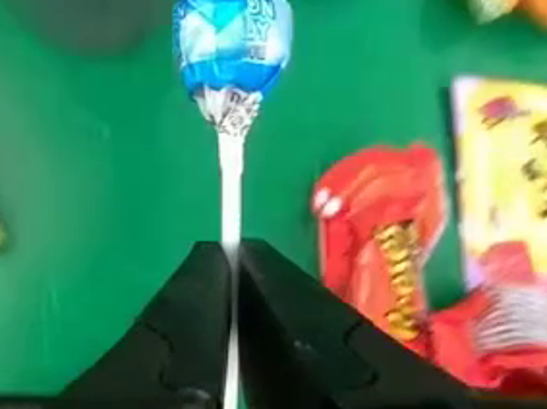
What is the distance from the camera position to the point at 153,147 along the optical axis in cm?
17.7

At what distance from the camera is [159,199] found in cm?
17.5

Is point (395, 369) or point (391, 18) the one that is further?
point (391, 18)

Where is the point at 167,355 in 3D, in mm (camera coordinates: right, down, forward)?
(-11, 16, 65)

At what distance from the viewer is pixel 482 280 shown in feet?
0.657

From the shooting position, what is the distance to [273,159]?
0.188 meters

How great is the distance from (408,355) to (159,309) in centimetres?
2.8

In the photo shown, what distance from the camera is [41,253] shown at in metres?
0.162

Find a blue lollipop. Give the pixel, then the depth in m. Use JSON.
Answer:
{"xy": [232, 22], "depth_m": 0.095}

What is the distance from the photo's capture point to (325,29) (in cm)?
20.0

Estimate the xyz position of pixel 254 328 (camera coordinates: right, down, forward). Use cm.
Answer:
(-0.3, 1.6, 8.4)

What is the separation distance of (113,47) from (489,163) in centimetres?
11.9

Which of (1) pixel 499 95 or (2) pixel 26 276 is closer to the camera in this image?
(2) pixel 26 276

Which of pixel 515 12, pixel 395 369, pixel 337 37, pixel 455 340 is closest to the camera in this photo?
pixel 395 369

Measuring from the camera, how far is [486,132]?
0.681ft

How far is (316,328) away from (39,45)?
0.134m

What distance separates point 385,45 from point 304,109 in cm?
3.6

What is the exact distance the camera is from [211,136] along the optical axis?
7.21 inches
